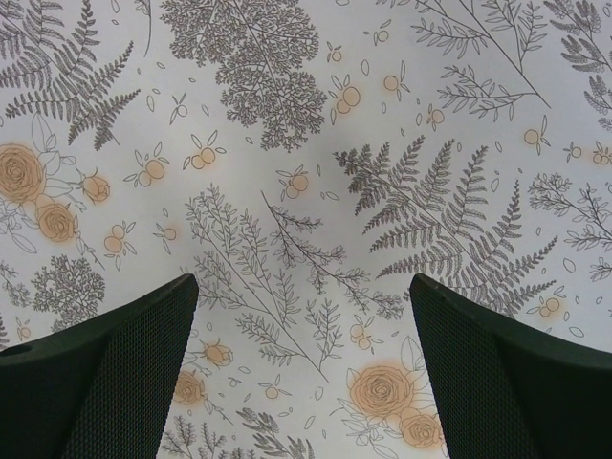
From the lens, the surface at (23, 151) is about two hundred forty-eight millimetres away.
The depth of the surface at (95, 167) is two hundred forty-five millimetres.
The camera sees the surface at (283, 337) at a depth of two hundred fifty-seven millimetres.
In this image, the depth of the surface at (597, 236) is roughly two hundred twenty-six millimetres.
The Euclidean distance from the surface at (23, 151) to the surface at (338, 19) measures two hundred twenty-one millimetres.
